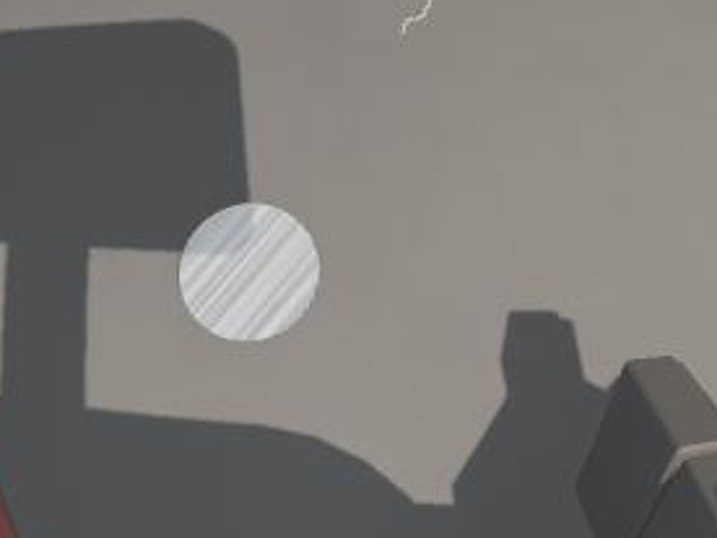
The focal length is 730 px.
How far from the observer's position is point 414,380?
4.72 inches

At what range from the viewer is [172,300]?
0.126 m

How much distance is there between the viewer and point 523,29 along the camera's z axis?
135mm

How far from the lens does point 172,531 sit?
115 mm

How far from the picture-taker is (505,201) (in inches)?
4.99

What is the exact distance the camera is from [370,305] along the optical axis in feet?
0.405

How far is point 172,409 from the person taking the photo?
0.121 meters
